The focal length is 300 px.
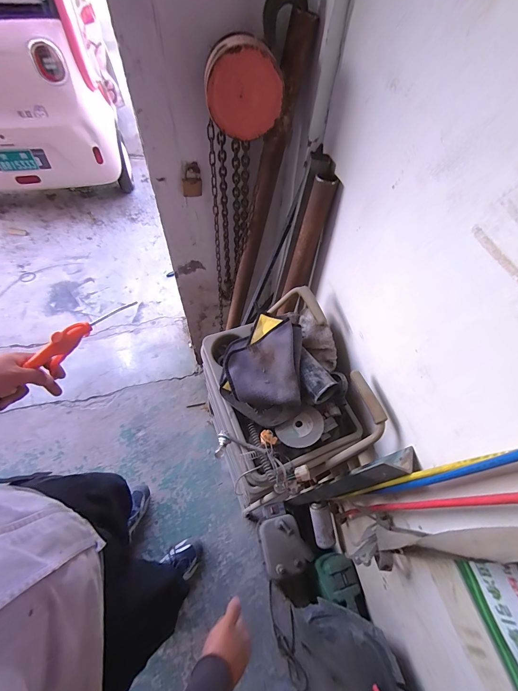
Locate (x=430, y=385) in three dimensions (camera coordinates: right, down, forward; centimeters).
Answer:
(26.8, 6.1, 46.5)

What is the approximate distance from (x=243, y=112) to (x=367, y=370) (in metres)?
0.546

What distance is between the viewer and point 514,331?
12.57 inches

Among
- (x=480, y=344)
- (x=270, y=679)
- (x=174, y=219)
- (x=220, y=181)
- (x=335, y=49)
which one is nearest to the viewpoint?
(x=480, y=344)

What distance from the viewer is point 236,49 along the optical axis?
1.525 feet

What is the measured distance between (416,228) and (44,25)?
7.604 ft

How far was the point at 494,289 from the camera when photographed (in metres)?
0.336

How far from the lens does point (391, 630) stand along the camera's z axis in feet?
2.448

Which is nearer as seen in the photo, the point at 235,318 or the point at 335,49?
the point at 335,49

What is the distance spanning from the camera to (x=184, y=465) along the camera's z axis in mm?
1317

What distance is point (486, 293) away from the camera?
34.9 cm

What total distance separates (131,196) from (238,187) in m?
2.190

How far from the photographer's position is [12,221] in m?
2.188

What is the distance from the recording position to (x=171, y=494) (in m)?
1.270

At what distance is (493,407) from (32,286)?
2.239 m

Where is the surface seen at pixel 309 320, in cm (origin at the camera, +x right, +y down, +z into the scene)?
(12.3, -6.3, 73.5)

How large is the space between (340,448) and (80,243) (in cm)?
219.8

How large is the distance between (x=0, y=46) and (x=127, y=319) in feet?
4.648

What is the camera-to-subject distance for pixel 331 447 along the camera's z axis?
64.6 cm

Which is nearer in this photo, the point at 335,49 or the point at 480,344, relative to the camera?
the point at 480,344

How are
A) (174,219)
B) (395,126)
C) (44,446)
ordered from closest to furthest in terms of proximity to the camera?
1. (395,126)
2. (174,219)
3. (44,446)

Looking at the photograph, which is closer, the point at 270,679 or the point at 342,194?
the point at 342,194

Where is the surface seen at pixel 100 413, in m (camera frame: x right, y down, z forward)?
(-0.715, 0.304, 1.422)
